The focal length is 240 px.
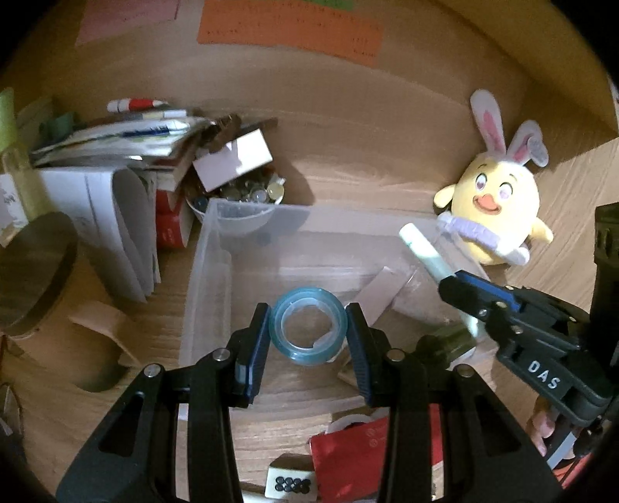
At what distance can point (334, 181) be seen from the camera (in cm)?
32.7

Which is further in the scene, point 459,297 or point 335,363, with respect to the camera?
point 335,363

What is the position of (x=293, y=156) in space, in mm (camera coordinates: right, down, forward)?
(-21, -120, 290)

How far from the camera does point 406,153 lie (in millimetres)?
313

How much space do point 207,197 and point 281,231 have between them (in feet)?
0.271

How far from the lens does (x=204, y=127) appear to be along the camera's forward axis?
186 millimetres

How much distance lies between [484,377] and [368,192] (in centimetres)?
30.5

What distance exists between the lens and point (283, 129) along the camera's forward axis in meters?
0.261

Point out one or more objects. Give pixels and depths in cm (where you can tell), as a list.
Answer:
- white box [232,157]: 20.2 cm
- clear plastic bin [209,271]
- red packet [348,461]
- mahjong tile [290,482]

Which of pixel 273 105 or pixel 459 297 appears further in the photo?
pixel 273 105

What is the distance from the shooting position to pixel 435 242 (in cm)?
26.4

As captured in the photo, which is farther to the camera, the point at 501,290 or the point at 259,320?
the point at 501,290

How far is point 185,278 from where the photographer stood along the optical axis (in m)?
0.214

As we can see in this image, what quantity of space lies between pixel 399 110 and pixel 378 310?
25.6 centimetres

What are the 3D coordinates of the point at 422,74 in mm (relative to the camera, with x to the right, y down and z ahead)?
(150, -234, 225)

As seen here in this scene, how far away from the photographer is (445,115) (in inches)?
10.69

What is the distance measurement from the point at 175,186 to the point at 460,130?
0.401m

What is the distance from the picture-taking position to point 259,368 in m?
0.080
